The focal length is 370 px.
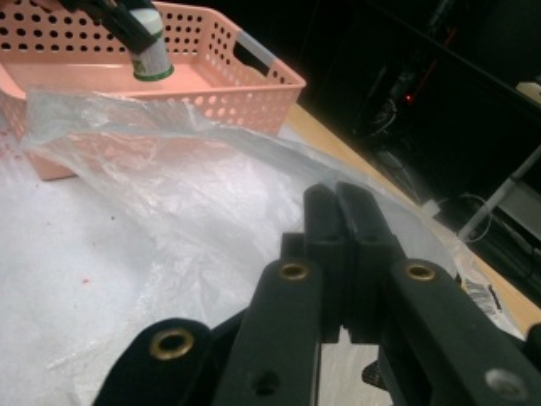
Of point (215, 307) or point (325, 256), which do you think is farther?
point (215, 307)

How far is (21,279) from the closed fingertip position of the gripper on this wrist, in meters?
0.24

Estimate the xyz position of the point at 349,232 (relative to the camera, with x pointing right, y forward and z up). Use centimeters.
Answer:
(1.9, 8.5, -0.7)

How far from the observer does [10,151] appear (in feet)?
1.10

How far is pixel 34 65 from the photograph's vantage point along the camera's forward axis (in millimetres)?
440

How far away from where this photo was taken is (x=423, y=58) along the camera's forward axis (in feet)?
5.93

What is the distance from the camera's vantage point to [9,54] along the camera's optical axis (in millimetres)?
422

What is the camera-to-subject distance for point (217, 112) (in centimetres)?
38.1

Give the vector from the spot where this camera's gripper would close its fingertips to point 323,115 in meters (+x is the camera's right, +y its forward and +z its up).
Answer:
(0.212, 1.460, 0.382)

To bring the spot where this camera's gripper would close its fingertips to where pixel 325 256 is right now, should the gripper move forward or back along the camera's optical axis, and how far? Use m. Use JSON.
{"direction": "back", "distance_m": 0.030}

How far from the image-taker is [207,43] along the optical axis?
54.1 centimetres

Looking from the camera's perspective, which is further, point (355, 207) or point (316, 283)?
point (355, 207)

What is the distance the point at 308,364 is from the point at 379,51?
1.57 meters

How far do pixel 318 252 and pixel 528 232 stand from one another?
5.892ft

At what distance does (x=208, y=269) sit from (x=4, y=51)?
1.121 feet

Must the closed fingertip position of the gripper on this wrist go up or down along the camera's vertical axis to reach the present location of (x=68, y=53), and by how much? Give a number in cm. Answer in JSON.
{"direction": "up", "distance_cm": 18.3}

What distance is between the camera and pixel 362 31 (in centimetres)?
133.7

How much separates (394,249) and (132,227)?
0.27 m

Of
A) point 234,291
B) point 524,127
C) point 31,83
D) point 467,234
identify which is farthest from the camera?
point 467,234

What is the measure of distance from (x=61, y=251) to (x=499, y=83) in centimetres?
104.8

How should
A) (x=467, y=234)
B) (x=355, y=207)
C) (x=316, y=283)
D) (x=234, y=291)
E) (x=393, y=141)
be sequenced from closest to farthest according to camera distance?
(x=316, y=283) → (x=355, y=207) → (x=234, y=291) → (x=467, y=234) → (x=393, y=141)

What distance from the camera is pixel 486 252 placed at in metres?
1.61

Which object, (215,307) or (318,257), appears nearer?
(318,257)

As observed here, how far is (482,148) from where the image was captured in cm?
154.9

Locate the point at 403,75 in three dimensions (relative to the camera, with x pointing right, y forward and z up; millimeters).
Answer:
(676, 1809, 650)

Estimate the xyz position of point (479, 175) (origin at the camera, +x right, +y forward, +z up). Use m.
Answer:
(0.936, 1.562, 0.125)

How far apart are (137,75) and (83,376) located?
0.879ft
